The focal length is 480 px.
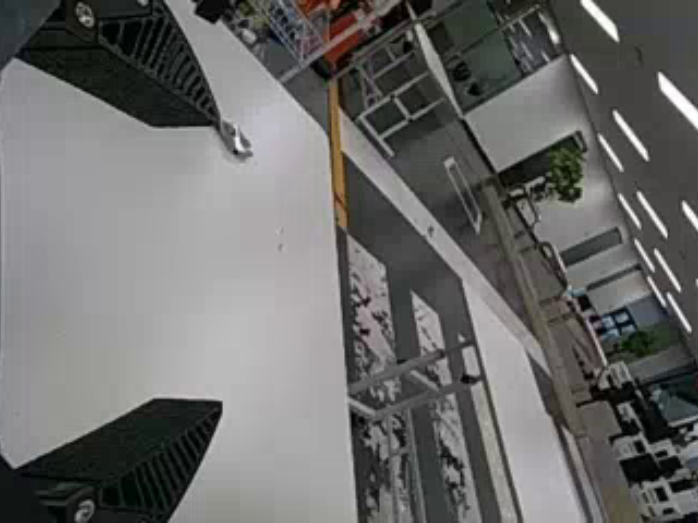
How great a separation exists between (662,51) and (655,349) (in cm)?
755.9

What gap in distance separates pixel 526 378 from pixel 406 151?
3.528m

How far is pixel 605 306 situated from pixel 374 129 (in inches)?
345.45

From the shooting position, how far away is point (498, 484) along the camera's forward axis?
2982 mm

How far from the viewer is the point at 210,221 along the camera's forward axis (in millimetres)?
598

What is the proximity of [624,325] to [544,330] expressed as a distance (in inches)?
197.15

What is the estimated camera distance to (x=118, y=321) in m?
0.435

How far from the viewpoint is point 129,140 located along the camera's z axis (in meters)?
0.549

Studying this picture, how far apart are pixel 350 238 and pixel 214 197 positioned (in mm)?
2122

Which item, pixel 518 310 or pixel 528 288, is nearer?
pixel 518 310

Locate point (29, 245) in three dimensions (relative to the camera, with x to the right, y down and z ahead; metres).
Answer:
(-0.252, -0.013, 0.401)

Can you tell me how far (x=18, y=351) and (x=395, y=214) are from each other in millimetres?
3375

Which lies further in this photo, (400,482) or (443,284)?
(443,284)

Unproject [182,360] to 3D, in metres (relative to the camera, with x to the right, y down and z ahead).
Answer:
(-0.158, 0.095, 0.470)

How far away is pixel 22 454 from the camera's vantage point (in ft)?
1.092

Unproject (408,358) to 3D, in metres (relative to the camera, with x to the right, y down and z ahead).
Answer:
(0.349, 0.554, 2.690)

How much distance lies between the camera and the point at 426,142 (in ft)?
19.365

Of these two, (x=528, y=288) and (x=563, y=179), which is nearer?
(x=528, y=288)

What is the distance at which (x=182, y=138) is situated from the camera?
0.627 m

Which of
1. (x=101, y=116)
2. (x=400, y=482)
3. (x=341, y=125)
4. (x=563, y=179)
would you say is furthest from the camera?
(x=563, y=179)

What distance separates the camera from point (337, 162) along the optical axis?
3094mm

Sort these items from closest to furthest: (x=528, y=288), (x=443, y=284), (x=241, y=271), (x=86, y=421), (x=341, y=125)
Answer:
(x=86, y=421) → (x=241, y=271) → (x=341, y=125) → (x=443, y=284) → (x=528, y=288)

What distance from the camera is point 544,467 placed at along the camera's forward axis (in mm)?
1346
